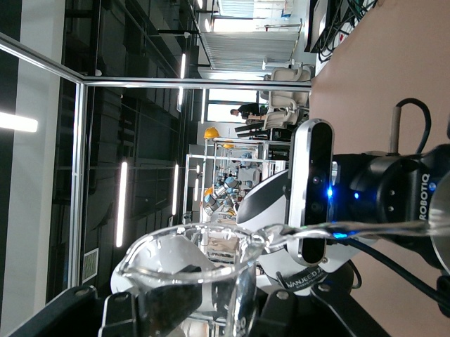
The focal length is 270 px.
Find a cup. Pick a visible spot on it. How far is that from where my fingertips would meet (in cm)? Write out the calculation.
Where the fingertips would meet: at (208, 268), depth: about 16.4 cm
Cup: at (191, 273), depth: about 11.3 cm
Forward = object depth - fingertip depth = 11.3 - 16.4 = -5.1 cm
Right of the fingertips: about -0.4 cm
Down from the fingertips: about -1.7 cm
Distance = sqrt(forward^2 + right^2 + down^2) = sqrt((-5.1)^2 + (-0.4)^2 + (-1.7)^2) = 5.4 cm
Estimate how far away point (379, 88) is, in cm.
58.9
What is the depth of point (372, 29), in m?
0.646
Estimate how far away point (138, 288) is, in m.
0.105
